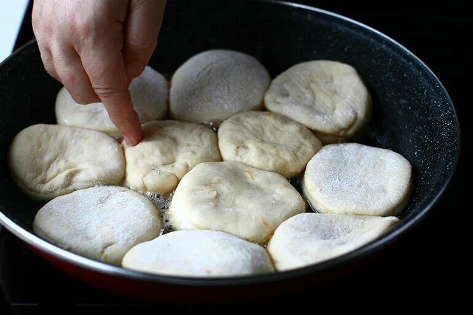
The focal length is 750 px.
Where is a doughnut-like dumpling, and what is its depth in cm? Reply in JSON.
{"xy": [198, 255], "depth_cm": 41.8}
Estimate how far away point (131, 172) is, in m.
0.494
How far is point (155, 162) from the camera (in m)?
0.498
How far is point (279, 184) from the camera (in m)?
0.485
